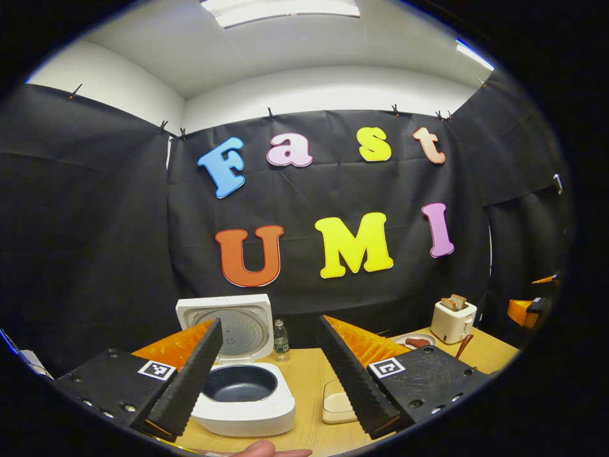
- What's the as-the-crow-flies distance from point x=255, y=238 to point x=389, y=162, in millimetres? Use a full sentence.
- A string stretched from point x=255, y=238 to point x=389, y=162 would measure 764 millimetres.
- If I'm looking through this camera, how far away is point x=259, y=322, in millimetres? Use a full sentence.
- From the lens, point x=259, y=322 is about 421 millimetres away.
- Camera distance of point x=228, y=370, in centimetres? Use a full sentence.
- Looking through the camera, point x=228, y=370 is about 37.1 centimetres away.
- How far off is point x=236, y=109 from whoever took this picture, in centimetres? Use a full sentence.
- From where the picture was taken, point x=236, y=109 is about 120.3 centimetres away.
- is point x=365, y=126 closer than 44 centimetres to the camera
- No.
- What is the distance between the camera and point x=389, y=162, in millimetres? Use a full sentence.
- In camera coordinates, point x=389, y=162 has a depth of 891 millimetres.
